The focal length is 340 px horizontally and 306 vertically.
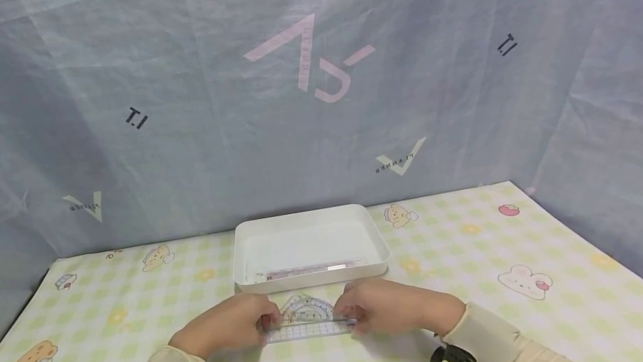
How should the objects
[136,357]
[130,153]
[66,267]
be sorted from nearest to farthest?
1. [136,357]
2. [130,153]
3. [66,267]

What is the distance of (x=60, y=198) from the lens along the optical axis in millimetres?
618

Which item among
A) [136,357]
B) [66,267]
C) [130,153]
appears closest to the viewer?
[136,357]

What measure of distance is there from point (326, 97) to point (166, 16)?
0.856ft

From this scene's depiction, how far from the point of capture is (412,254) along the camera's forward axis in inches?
24.79

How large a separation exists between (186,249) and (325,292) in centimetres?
32.1

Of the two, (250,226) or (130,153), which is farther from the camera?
(250,226)

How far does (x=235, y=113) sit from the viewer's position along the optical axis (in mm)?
534

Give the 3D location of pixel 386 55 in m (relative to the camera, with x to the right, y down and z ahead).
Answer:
(0.098, -0.214, 0.536)

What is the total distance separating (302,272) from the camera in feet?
1.96

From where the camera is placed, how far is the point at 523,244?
2.100 ft

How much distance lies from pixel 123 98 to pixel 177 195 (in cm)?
21.9

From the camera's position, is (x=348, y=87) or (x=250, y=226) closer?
(x=348, y=87)

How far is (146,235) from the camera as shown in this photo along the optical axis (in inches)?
27.23

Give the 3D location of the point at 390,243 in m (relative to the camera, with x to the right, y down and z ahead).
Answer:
(0.126, 0.131, 0.656)

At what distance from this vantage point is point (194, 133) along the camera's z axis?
0.54 m

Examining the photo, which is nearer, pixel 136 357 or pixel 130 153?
pixel 136 357

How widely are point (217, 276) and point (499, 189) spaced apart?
625mm

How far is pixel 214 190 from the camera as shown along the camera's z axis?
62.6 cm

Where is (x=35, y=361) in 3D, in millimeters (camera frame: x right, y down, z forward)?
(-444, 313, 481)

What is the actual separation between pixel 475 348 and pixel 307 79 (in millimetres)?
432

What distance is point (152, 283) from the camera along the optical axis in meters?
0.61

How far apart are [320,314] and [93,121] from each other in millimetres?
488
